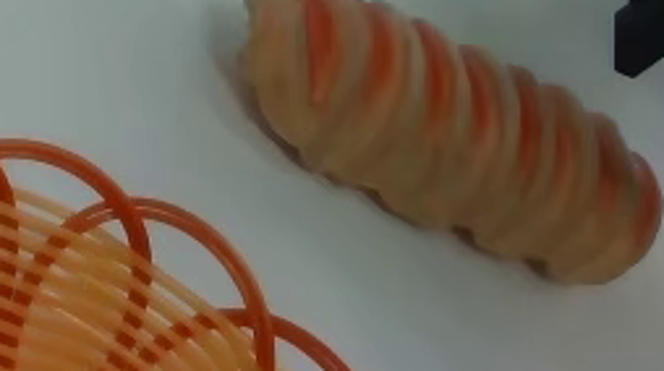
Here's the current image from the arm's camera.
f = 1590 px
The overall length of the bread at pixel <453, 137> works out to 129 millimetres.
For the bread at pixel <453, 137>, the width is 52 millimetres.
